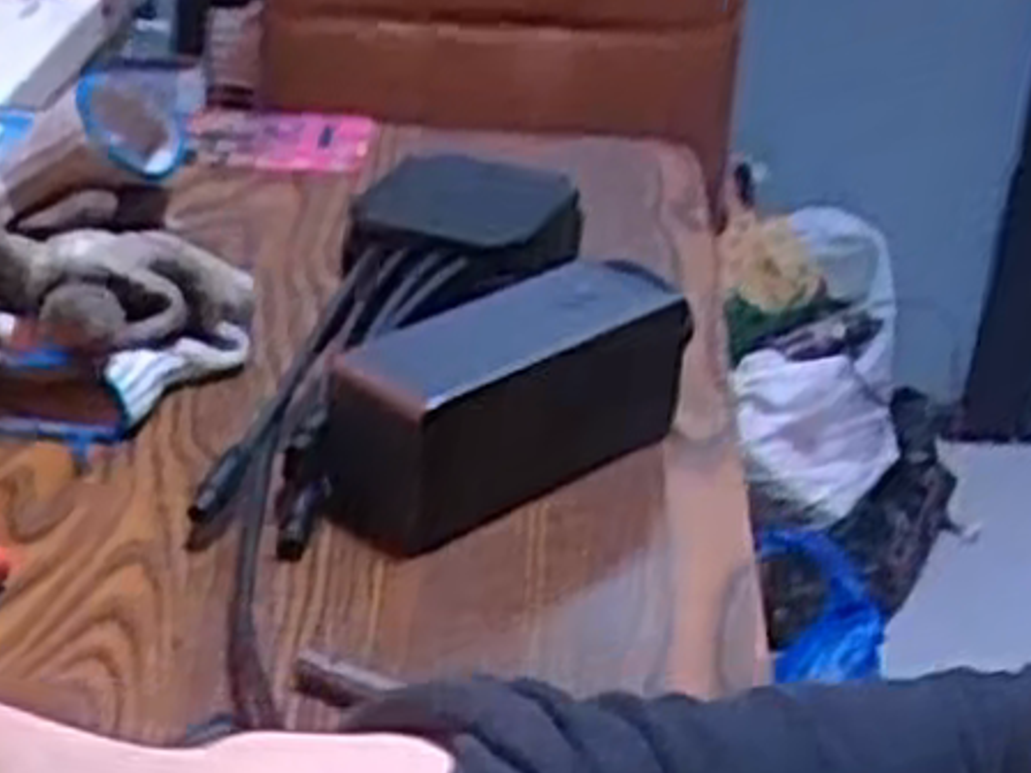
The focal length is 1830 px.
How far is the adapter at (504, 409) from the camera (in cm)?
64.5
